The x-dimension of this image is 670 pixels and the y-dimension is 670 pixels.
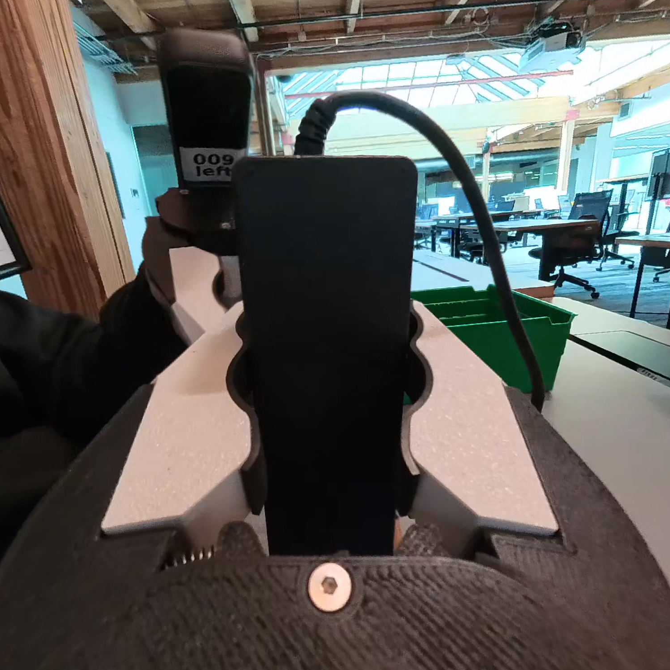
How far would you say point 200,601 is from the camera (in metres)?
0.05

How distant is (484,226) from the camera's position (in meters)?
0.12

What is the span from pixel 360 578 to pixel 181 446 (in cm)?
4.3

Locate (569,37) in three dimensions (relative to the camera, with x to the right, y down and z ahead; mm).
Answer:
(2664, -3406, 4188)

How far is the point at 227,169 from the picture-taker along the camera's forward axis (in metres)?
0.23

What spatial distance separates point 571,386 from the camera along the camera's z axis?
469mm

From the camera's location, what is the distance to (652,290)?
147.43 inches

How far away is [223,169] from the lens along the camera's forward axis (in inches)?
9.04

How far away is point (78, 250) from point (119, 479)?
906 millimetres

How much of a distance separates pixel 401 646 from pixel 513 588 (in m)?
0.02

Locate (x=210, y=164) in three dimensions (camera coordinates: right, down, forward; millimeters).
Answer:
(-78, -106, 223)

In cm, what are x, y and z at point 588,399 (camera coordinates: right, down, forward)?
(29.8, 7.7, 43.5)

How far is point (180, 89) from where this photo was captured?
0.575 feet

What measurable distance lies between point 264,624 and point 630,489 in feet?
1.20

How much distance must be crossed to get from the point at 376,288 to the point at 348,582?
6.9cm

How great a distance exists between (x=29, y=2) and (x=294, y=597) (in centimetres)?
106.4

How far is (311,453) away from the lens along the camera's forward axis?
0.11 m

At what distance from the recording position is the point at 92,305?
81.4 centimetres
